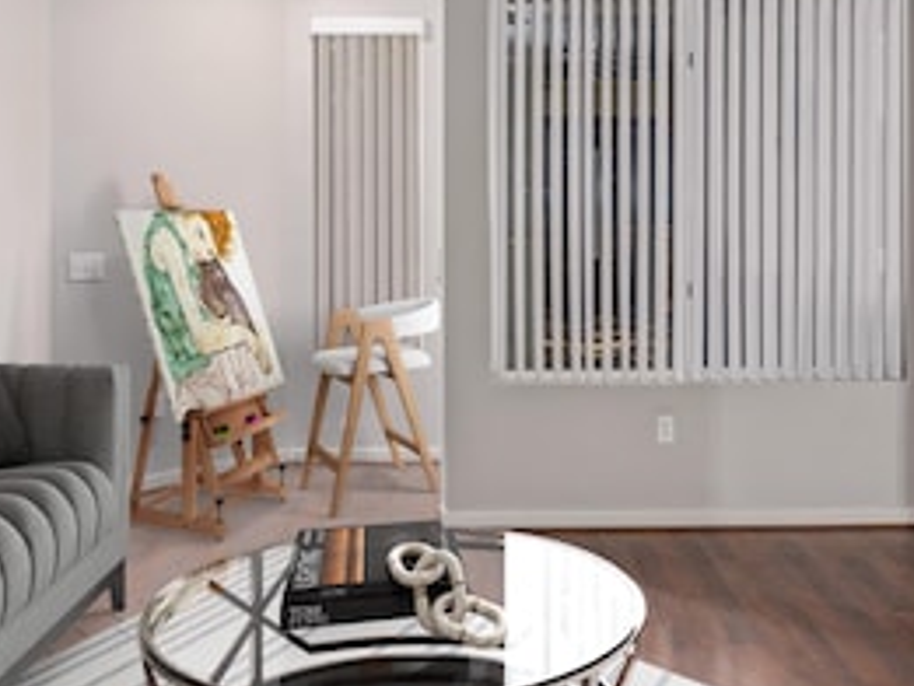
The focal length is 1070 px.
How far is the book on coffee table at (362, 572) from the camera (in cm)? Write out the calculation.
Edge pixels: (292, 553), (447, 543)
Physical size ≈ 35.9 cm
Apparent size = √((447 - 292)² + (553 - 543)²) = 155 px
Depth = focal length × physical size / apparent size = 1070 × 35.9 / 155 = 247.8 cm
